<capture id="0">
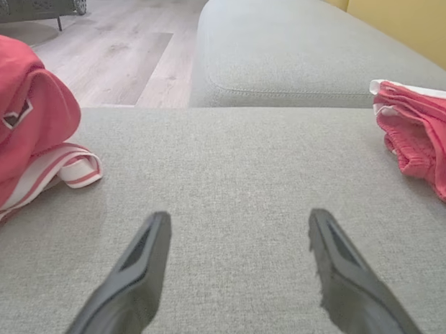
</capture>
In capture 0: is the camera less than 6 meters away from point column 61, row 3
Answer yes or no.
Yes
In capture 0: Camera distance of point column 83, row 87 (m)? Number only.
1.491
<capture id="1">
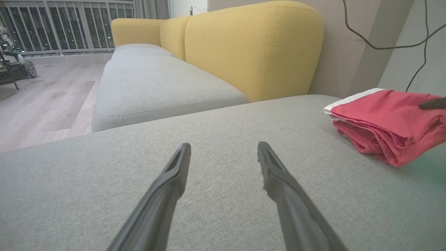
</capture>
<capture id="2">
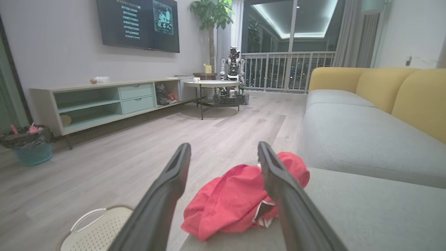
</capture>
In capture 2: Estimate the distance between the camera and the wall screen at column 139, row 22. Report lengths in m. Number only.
1.994
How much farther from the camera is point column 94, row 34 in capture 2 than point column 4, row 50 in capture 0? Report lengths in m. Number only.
1.416
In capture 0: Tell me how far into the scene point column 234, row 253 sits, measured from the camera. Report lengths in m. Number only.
0.243
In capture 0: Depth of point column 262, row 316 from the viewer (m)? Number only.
0.207
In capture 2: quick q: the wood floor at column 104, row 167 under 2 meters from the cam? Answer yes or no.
Yes
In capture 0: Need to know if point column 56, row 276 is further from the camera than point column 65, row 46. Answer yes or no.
No
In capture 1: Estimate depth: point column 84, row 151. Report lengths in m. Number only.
0.278
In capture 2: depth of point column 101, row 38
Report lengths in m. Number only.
1.693
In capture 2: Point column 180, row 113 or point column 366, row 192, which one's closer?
point column 366, row 192
